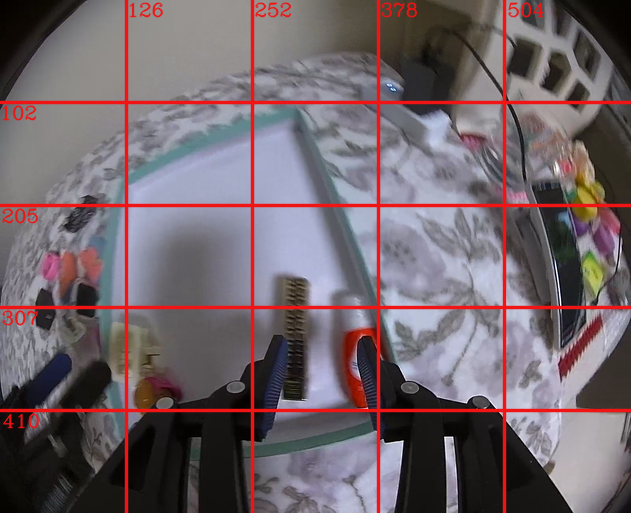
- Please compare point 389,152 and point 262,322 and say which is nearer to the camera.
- Point 262,322
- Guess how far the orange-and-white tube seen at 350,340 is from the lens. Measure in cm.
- 15.3 cm
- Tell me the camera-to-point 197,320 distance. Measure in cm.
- 17.8 cm
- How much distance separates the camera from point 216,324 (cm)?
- 17.6 cm
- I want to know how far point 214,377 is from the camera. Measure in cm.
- 16.3 cm
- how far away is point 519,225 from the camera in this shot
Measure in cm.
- 19.2 cm
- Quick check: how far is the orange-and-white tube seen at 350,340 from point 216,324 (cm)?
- 10.4 cm
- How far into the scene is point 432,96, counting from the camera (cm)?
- 17.4 cm
